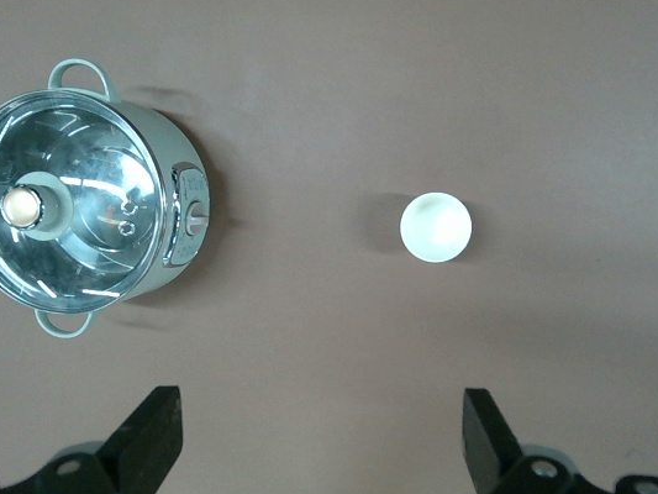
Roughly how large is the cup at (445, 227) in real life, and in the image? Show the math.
Actual size ≈ 7.8 cm
Edges: (400, 227), (472, 227)
Size in the image = 472 - 400 = 72 px
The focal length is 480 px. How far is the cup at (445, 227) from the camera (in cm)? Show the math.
Distance from the camera = focal length * actual size / size in the image = 480 * 7.8 / 72 = 52.0 cm
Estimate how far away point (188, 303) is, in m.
0.653
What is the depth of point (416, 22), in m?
0.582
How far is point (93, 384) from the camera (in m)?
0.681
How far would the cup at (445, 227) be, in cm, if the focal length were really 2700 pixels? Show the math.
Distance from the camera = focal length * actual size / size in the image = 2700 * 7.8 / 72 = 292.5 cm
